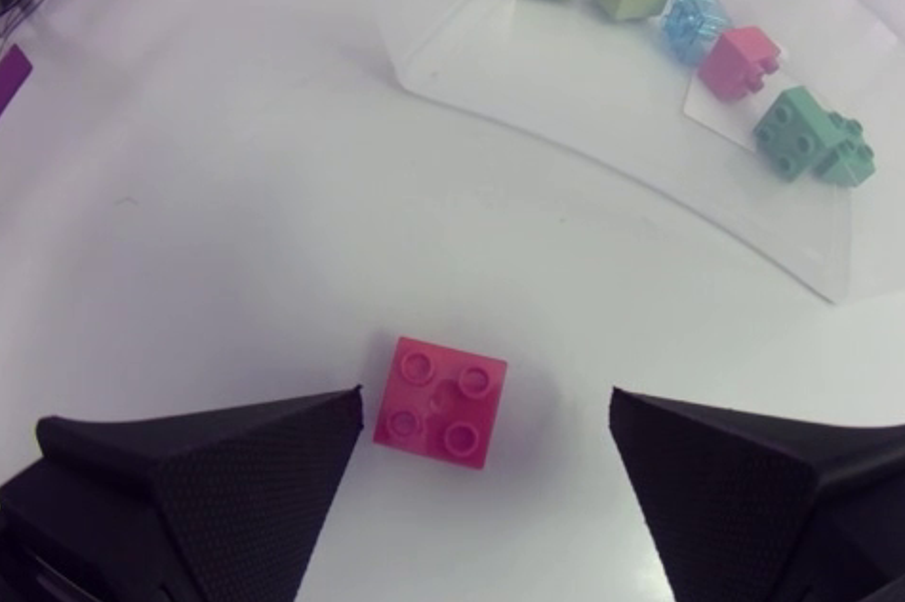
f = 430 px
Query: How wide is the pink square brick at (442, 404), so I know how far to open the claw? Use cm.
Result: about 3.2 cm
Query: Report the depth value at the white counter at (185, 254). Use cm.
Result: about 14.4 cm
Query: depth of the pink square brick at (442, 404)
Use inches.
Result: about 4.5 in
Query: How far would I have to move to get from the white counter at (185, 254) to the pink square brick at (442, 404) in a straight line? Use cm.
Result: about 12.3 cm
